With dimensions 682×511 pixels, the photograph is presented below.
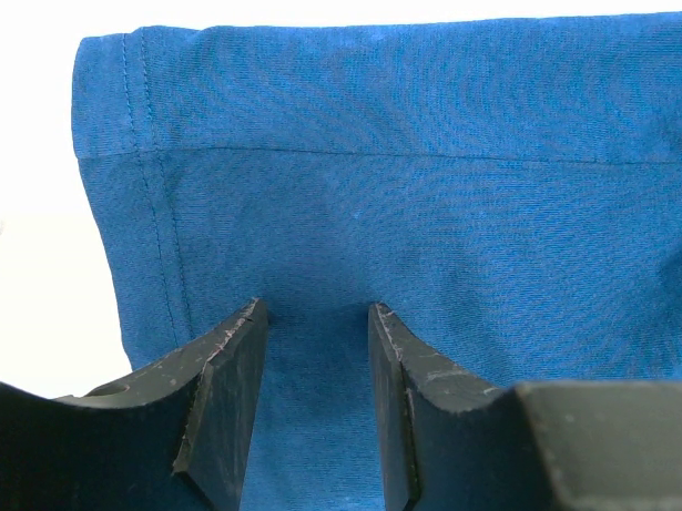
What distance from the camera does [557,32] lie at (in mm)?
133

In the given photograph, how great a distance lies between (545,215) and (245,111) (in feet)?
0.331

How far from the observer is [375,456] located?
6.15 inches

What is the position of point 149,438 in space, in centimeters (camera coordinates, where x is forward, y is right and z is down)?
(6.3, -2.9, 2.7)

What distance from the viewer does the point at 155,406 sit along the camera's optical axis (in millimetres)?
66

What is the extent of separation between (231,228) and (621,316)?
0.134m

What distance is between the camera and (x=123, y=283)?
148mm

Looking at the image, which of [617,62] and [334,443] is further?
[334,443]

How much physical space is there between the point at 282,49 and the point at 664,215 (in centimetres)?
13.2

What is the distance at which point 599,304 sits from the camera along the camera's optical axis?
0.146 metres

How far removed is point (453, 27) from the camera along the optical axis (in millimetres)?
134

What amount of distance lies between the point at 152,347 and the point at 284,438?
5.7 cm

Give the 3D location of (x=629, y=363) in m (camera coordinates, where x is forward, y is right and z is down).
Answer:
(0.147, 0.098, 0.036)

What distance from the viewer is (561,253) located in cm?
14.3

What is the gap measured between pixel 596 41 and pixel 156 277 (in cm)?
15.8

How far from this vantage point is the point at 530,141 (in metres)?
0.139

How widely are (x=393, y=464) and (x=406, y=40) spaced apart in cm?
12.0

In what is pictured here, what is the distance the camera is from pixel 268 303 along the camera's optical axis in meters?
0.149

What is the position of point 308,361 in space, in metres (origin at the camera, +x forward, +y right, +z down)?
(0.151, -0.011, 0.037)
